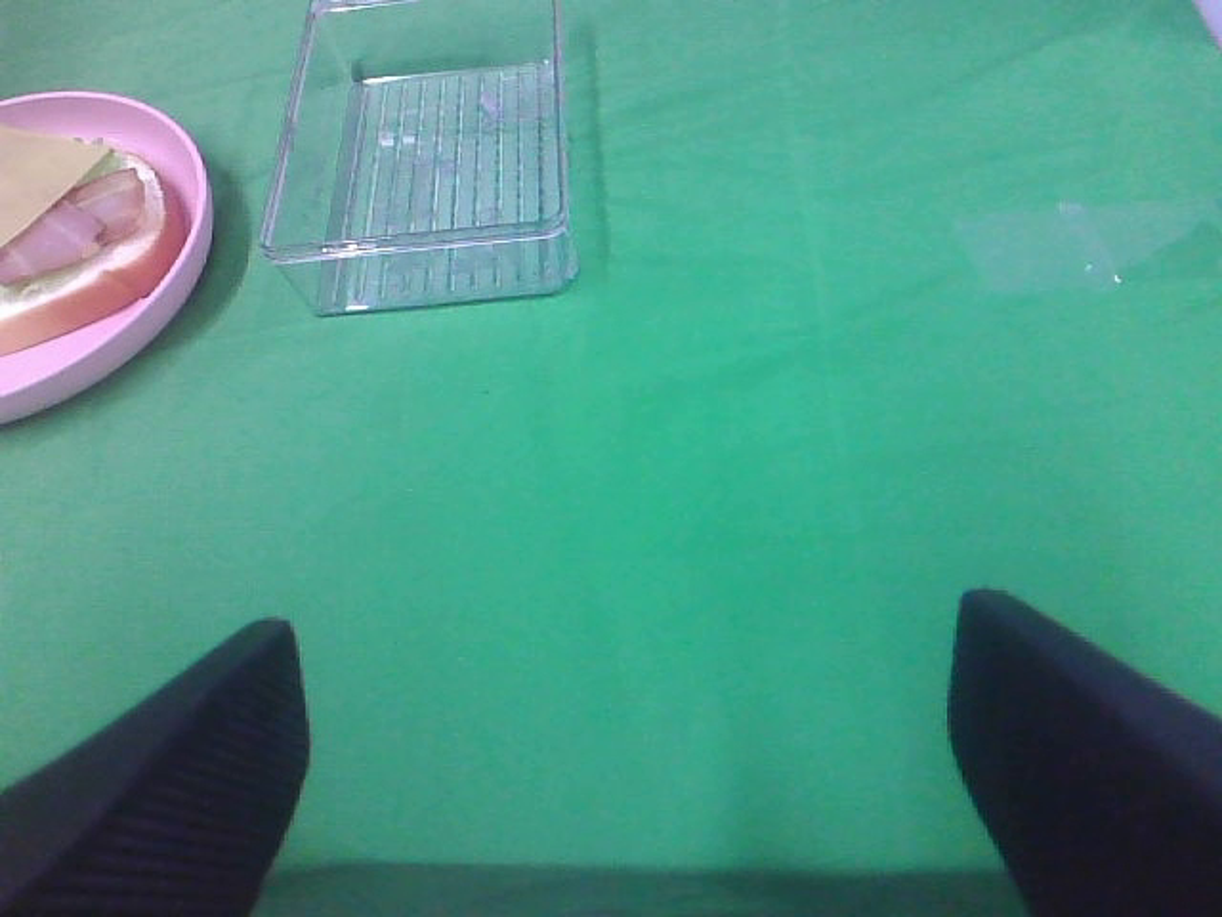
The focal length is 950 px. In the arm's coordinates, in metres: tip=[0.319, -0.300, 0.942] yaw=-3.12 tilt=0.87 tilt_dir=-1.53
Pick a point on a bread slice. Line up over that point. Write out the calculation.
Bread slice: pixel (58, 304)
Spot straight below the gripper: (611, 842)
Offset right in the picture ~ -0.248 m
Offset up in the picture ~ 0.226 m
Picture right, in the arm's axes = (cos(yaw), sin(yaw)) = (cos(-3.12), sin(-3.12)) = (-1.000, -0.022)
Picture up, in the arm's axes = (-sin(yaw), cos(yaw)) = (0.022, -1.000)
Move = offset right * picture right + offset up * picture up = -0.248 * (-1.000, -0.022) + 0.226 * (0.022, -1.000) = (0.253, -0.221) m
New position = tip + move = (0.319, -0.300) + (0.253, -0.221) = (0.572, -0.521) m
Distance to move = sqrt(0.253**2 + (-0.221)**2) = 0.336 m
Lined up to begin with (within 0.02 m)? 0.336 >= 0.02, so no
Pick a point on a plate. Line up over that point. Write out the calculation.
Plate: pixel (44, 373)
Spot straight below the gripper: (611, 842)
Offset right in the picture ~ -0.232 m
Offset up in the picture ~ 0.179 m
Picture right, in the arm's axes = (cos(yaw), sin(yaw)) = (cos(-3.12), sin(-3.12)) = (-1.000, -0.022)
Picture up, in the arm's axes = (-sin(yaw), cos(yaw)) = (0.022, -1.000)
Move = offset right * picture right + offset up * picture up = -0.232 * (-1.000, -0.022) + 0.179 * (0.022, -1.000) = (0.236, -0.174) m
New position = tip + move = (0.319, -0.300) + (0.236, -0.174) = (0.555, -0.474) m
Distance to move = sqrt(0.236**2 + (-0.174)**2) = 0.293 m
Lined up to begin with (within 0.02 m)? 0.293 >= 0.02, so no
